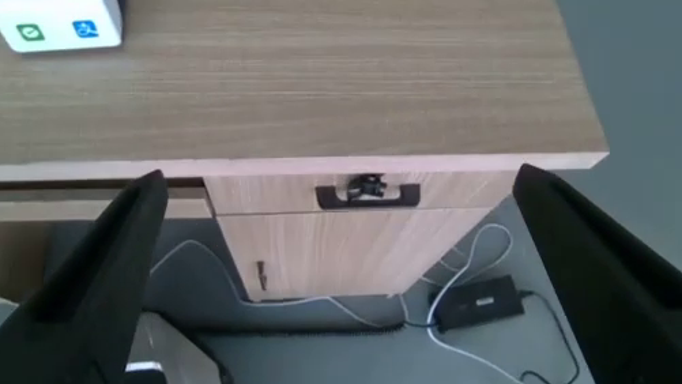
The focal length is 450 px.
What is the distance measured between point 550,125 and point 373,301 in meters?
0.767

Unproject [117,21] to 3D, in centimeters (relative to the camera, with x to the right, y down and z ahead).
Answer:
(-19.8, -15.2, 38.3)

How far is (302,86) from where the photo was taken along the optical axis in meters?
0.401

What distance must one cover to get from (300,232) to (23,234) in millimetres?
769

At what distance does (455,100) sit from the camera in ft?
1.355

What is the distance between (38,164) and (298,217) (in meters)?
0.271

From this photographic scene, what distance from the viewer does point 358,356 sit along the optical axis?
1.036 meters

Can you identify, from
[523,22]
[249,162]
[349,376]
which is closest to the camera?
[249,162]

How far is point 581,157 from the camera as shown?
0.411 meters

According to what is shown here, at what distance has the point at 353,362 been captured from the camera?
102.7 cm

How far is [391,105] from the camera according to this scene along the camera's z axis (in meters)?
0.403

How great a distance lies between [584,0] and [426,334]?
120.5 cm

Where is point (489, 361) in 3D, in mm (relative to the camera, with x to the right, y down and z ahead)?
(349, 401, 1069)

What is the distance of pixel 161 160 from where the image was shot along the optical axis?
354 millimetres

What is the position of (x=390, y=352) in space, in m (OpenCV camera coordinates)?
(0.115, 0.377, 1.049)

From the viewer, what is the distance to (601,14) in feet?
4.954

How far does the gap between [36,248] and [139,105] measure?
84.4 cm

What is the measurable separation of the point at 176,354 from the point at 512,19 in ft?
2.382

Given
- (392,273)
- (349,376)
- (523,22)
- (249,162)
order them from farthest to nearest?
(349,376) → (392,273) → (523,22) → (249,162)

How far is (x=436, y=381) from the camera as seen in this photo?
3.390 feet

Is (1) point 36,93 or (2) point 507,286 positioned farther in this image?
(2) point 507,286

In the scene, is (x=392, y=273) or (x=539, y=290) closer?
(x=392, y=273)

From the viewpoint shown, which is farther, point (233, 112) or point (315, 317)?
point (315, 317)
